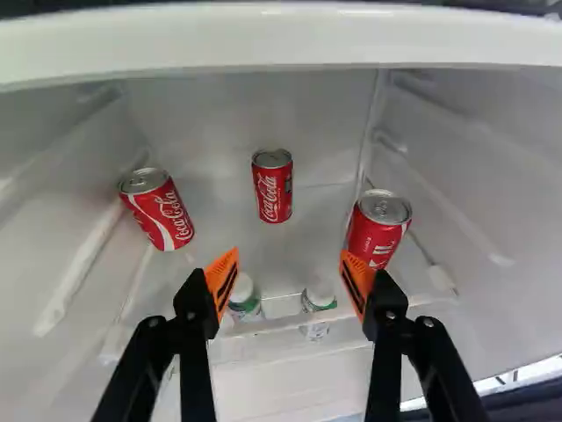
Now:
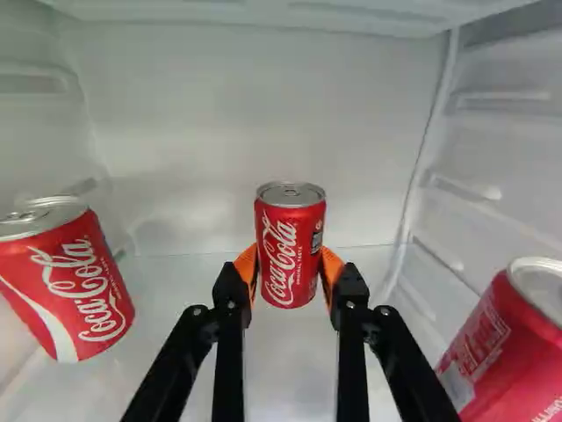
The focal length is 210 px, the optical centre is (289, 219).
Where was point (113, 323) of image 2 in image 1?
[187, 231]
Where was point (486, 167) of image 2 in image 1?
[401, 130]
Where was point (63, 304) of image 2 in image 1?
[167, 221]
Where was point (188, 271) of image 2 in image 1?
[213, 207]
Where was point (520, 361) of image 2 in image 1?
[355, 228]
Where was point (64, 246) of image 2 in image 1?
[166, 194]
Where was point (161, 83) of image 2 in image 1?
[181, 81]
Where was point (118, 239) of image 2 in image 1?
hidden
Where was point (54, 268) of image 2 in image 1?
[163, 204]
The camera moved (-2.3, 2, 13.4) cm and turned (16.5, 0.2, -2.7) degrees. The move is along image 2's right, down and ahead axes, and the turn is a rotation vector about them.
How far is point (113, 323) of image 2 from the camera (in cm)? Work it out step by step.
In image 1: (187, 231)
Lens distortion: small
With the camera's turn undone = (187, 231) rotated by (-16.5, -0.2, 2.7) degrees = (178, 289)
Disparity in x = 178 - 113 = 65 px
Pixels from centre = 178 - 289 = -111 px
Depth = (focal length · move right - pixels from centre · move ahead) / disparity = (210 · (-2.3) - (-111) · 13.4) / 65 = (-483 - (-1487.4)) / 65 = 1004.4 / 65 = 15.5 cm
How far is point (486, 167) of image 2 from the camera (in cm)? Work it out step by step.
In image 1: (401, 130)
Lens distortion: small
With the camera's turn undone = (401, 130) rotated by (-16.5, -0.2, 2.7) degrees = (395, 200)
Disparity in x = 395 - 486 = -91 px
Pixels from centre = 395 - 289 = 106 px
Depth = (focal length · move right - pixels from centre · move ahead) / disparity = (210 · (-2.3) - 106 · 13.4) / (-91) = (-483 - 1420.4) / (-91) = -1903.4 / (-91) = 20.9 cm
